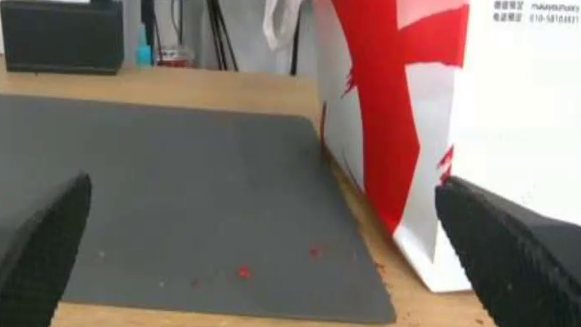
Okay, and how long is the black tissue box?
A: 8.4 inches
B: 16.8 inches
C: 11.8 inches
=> A
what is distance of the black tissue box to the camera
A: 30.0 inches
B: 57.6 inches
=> A
